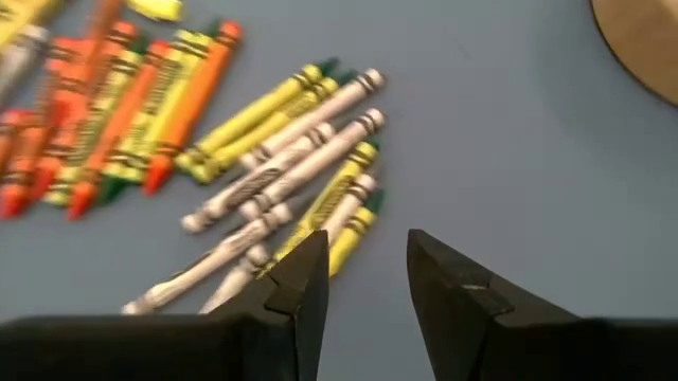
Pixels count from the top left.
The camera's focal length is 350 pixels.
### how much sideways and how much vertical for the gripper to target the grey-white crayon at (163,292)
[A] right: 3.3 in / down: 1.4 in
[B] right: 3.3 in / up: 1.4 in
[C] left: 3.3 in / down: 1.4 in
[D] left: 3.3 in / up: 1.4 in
[C] left: 3.3 in / down: 1.4 in

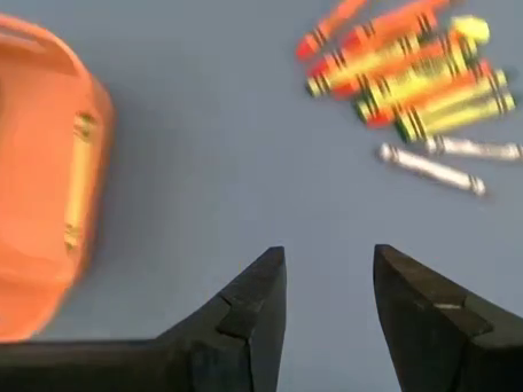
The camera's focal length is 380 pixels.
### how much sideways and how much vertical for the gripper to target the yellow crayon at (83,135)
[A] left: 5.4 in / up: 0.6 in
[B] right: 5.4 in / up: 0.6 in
[A] left: 5.4 in / up: 0.6 in

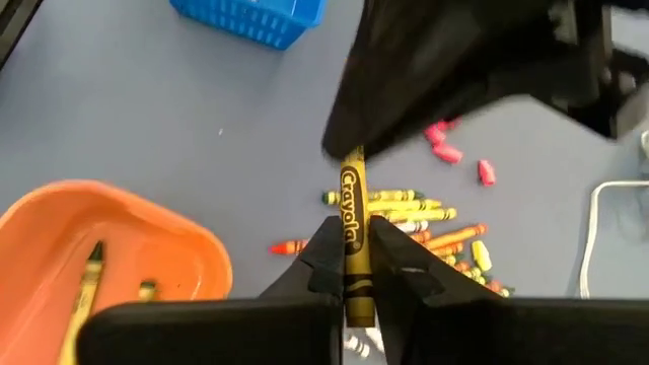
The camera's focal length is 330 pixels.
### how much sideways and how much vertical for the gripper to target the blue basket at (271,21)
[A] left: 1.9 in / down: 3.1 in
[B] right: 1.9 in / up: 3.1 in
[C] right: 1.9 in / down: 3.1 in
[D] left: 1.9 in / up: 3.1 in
[D] left: 1.9 in / up: 3.1 in

